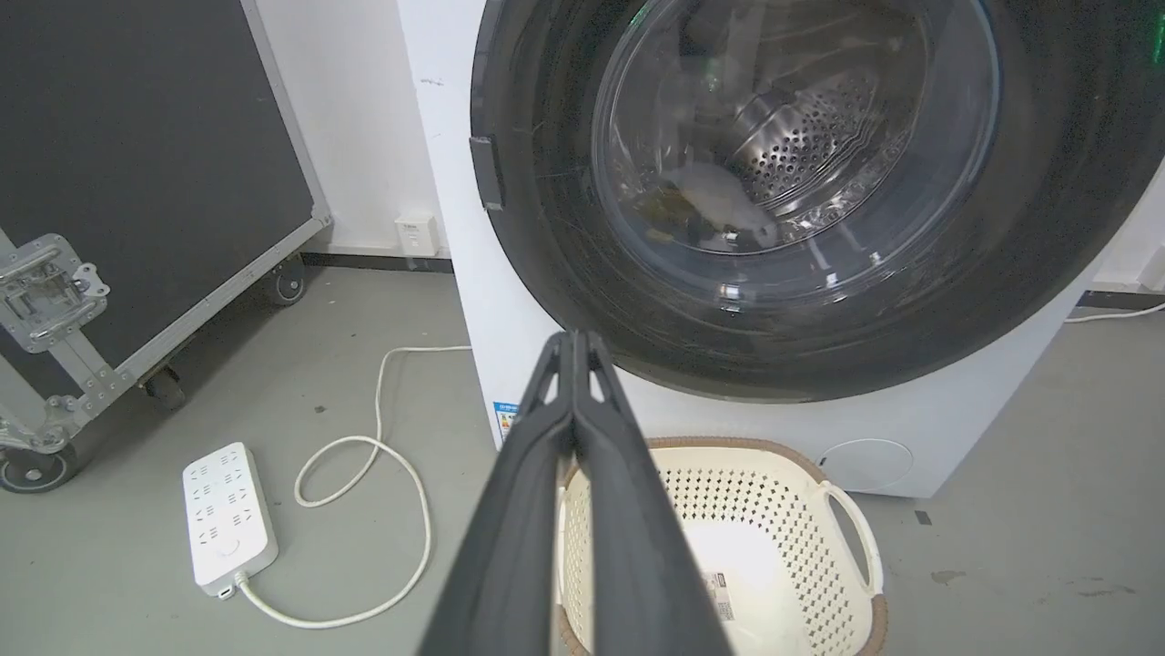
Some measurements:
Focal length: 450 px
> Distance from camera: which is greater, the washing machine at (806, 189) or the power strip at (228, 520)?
That would be the power strip.
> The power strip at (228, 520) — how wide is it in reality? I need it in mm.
Maybe 109 millimeters.
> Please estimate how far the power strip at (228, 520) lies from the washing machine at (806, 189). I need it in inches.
Somewhere around 33.0 inches.
